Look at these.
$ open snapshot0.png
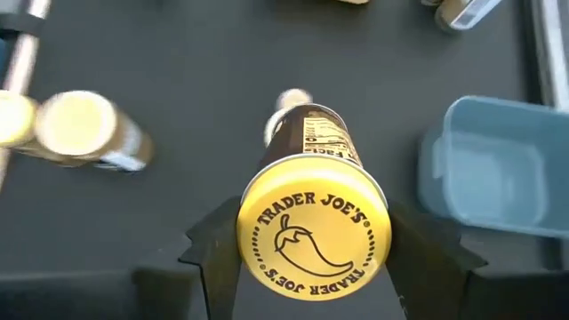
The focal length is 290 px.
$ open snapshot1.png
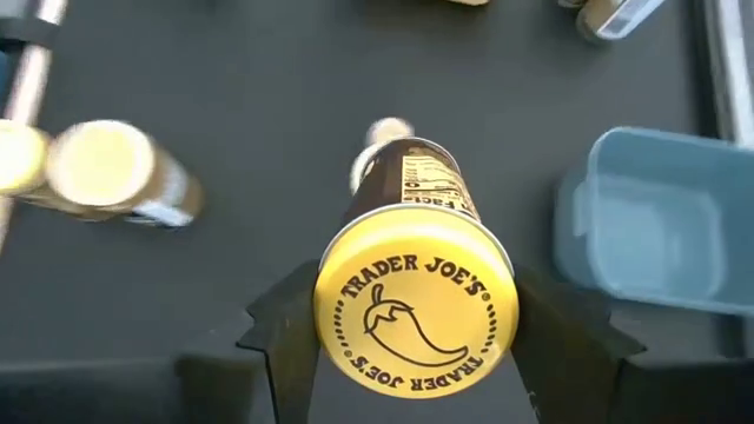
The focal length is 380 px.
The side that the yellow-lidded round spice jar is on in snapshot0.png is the left.
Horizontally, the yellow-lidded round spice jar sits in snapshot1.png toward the left.
